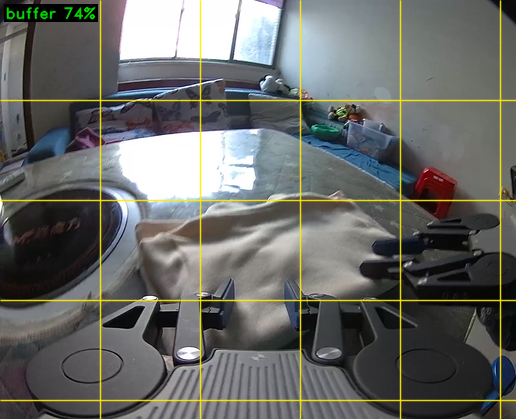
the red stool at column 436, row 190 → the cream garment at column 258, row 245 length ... 1.76 m.
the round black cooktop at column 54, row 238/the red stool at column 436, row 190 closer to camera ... The round black cooktop.
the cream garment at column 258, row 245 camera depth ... 0.21 m.
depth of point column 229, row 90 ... 1.88 m.
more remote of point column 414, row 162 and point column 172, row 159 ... Point column 414, row 162.
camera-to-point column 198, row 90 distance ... 1.64 m.
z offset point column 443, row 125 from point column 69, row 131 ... 0.22 m.
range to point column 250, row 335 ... 0.14 m.
